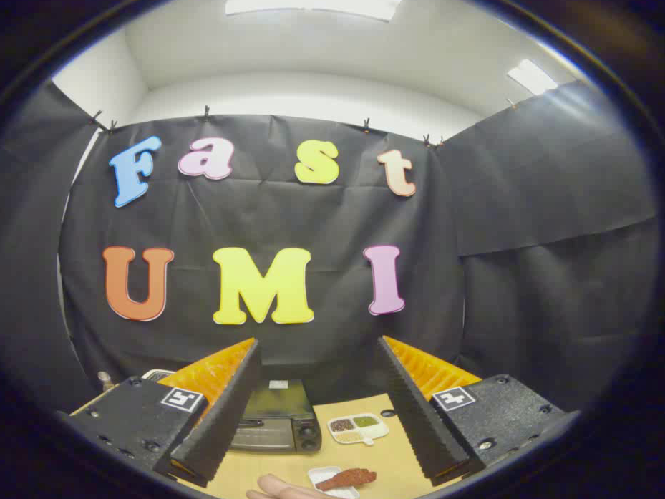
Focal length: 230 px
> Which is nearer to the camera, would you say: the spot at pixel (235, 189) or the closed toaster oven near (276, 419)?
The closed toaster oven near (276, 419)
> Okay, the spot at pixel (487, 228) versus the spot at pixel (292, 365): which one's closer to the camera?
The spot at pixel (292, 365)
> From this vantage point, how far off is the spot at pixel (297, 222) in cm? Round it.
85 centimeters
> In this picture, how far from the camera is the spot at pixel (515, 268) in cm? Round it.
69 centimeters
